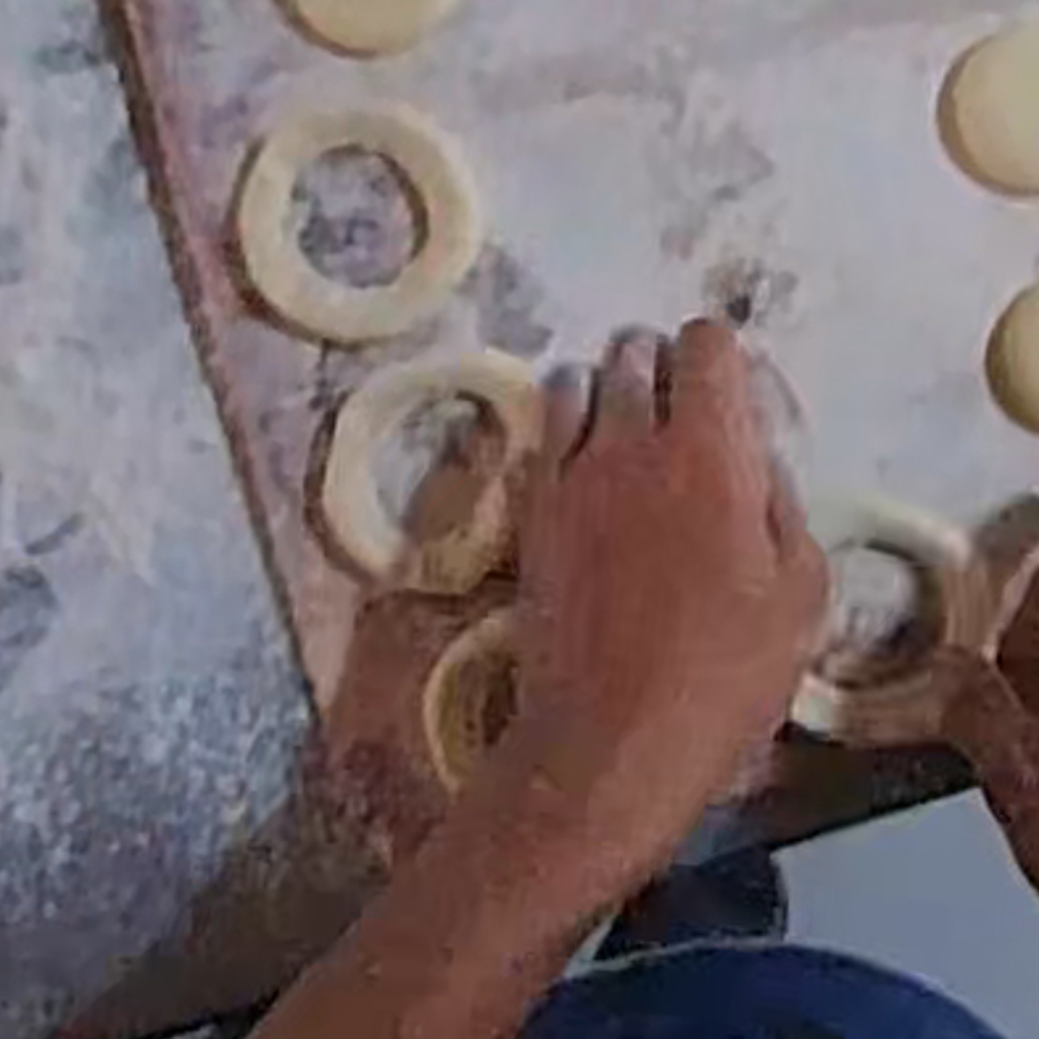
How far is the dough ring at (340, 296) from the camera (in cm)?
50.8
